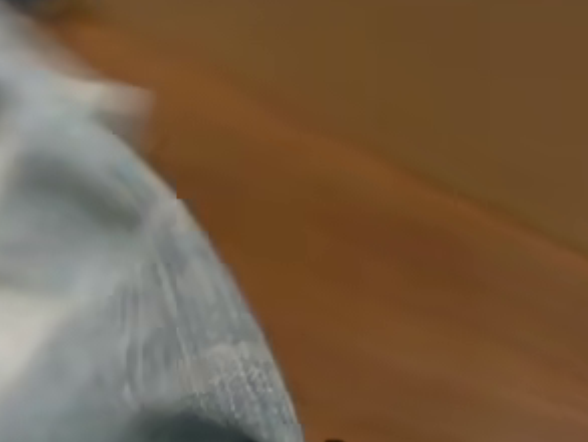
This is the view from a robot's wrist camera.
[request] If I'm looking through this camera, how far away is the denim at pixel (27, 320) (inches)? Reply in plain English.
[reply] The denim at pixel (27, 320) appears at a camera distance of 11.9 in.
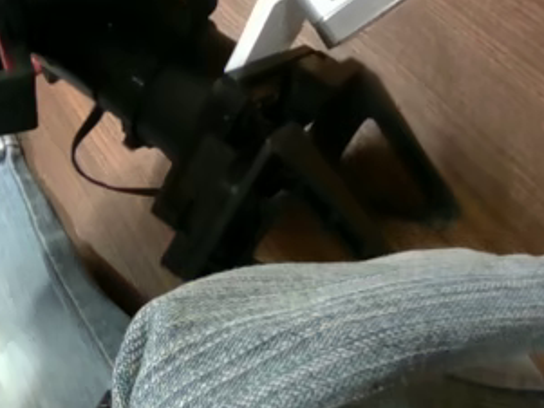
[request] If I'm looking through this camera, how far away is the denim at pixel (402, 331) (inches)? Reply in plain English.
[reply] The denim at pixel (402, 331) appears at a camera distance of 3.8 in.
